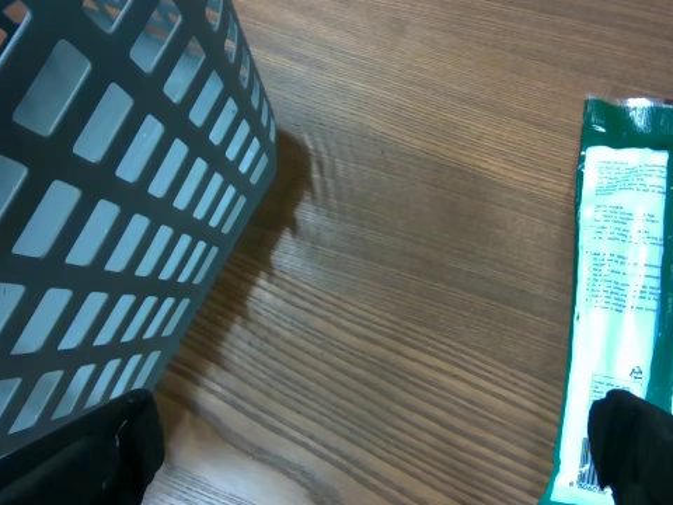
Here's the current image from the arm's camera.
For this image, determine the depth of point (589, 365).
26.8cm, roughly.
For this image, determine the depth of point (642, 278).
27.1cm, roughly.
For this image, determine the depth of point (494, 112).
33.1cm, roughly.
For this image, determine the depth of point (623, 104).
31.2cm, roughly.
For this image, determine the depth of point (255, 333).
33.3cm, roughly.
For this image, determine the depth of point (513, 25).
34.2cm, roughly.
